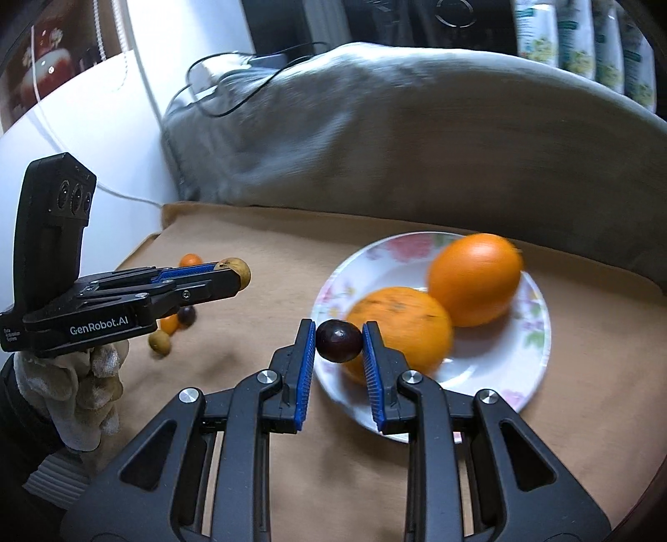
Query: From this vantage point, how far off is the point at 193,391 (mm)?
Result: 66
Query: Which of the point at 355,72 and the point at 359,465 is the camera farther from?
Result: point at 355,72
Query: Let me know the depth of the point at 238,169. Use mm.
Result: 306
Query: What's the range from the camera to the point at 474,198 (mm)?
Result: 203
